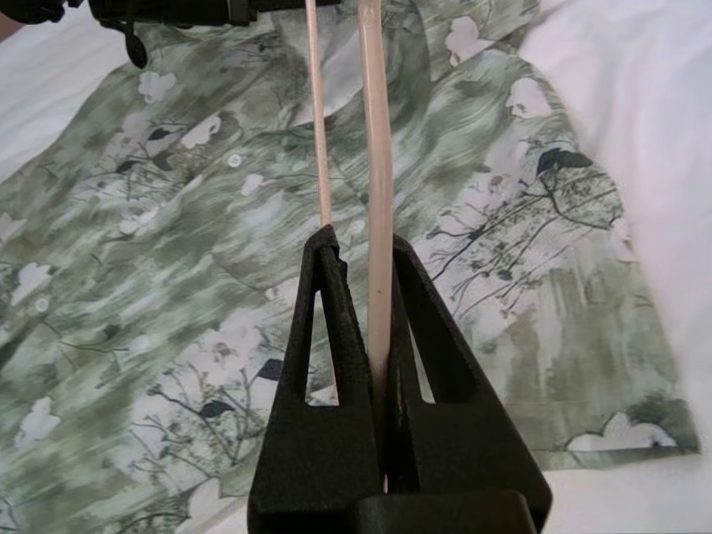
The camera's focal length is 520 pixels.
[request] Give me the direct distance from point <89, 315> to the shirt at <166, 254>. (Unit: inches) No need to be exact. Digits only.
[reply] 3
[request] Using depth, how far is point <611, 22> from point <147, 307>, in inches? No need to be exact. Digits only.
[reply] 16
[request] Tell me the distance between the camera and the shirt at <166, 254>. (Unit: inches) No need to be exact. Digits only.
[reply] 16
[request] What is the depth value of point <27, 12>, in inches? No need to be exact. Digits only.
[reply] 14
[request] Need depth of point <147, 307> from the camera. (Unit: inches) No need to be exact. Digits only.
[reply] 15
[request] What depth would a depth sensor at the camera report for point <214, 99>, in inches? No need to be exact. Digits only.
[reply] 20
